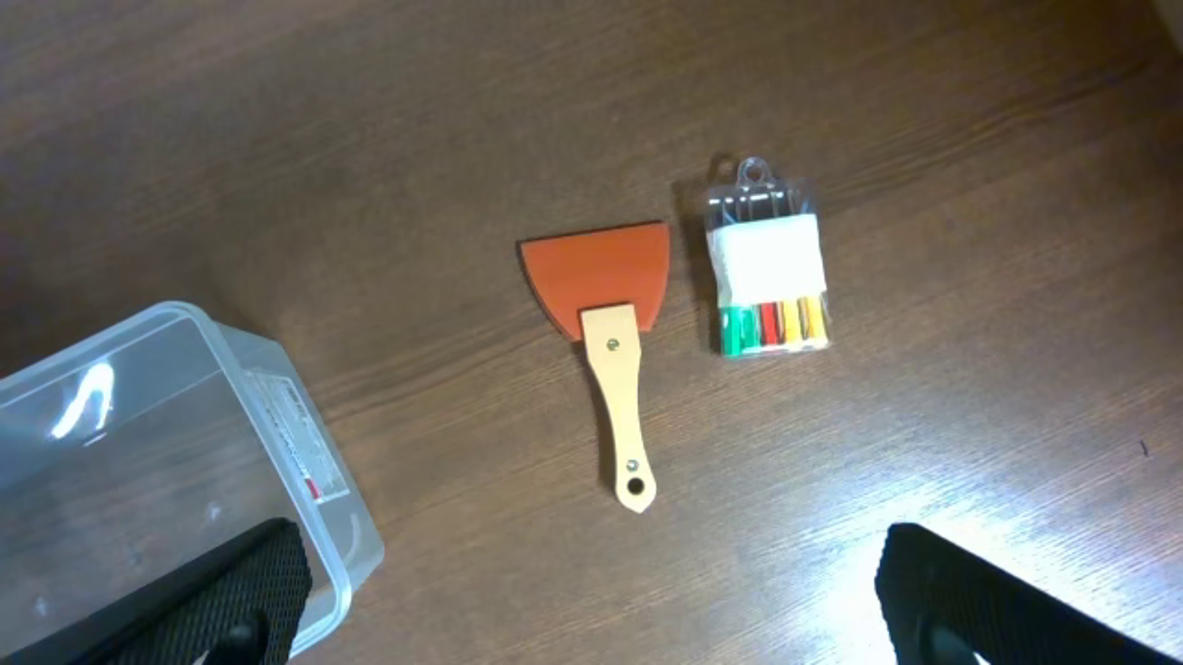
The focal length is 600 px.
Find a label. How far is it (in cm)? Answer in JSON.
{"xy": [285, 407], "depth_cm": 35.0}
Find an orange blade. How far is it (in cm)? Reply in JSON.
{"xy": [597, 268], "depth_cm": 39.4}
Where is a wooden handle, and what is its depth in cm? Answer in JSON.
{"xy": [610, 322], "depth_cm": 38.2}
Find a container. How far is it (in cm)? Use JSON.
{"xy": [167, 442], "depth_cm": 39.0}
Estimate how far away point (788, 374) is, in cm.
39.4
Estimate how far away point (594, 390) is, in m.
0.393
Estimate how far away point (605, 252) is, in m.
0.396
